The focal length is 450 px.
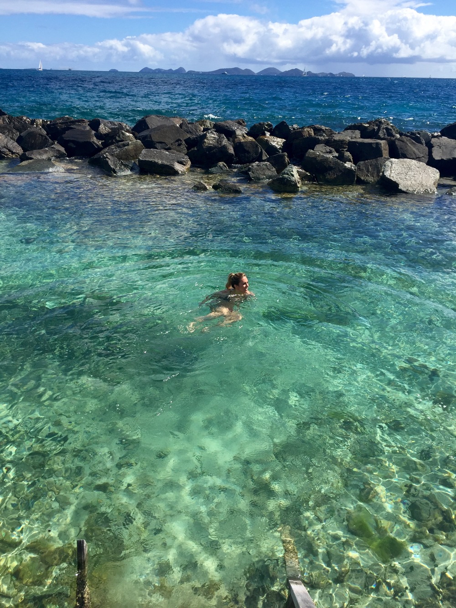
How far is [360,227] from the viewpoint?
1324 centimetres

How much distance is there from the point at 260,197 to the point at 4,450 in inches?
507

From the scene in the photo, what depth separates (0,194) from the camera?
51.9 feet

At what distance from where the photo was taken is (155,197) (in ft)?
52.0

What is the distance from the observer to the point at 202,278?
31.5ft

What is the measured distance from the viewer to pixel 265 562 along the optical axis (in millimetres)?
4090

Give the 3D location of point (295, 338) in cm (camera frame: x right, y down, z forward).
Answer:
(114, 58, 755)

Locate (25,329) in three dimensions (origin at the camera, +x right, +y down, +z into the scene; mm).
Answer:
(-3437, 425, 7609)

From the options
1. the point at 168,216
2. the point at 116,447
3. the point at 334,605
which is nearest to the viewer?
the point at 334,605

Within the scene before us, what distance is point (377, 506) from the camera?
4.61 meters

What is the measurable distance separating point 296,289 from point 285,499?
5164 mm

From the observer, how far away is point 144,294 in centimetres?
884

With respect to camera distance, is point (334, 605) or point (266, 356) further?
point (266, 356)

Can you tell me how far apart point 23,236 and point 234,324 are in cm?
724

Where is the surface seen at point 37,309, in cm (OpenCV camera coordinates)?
(-349, 11, 822)

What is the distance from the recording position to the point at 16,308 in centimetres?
825

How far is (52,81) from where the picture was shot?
259 ft

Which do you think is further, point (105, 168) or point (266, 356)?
point (105, 168)

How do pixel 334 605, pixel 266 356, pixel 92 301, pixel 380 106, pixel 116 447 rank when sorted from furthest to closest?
pixel 380 106
pixel 92 301
pixel 266 356
pixel 116 447
pixel 334 605

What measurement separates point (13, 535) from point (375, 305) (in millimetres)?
6899

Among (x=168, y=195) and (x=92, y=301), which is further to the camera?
(x=168, y=195)

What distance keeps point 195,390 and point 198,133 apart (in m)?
20.4

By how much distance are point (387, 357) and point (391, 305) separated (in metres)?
1.84
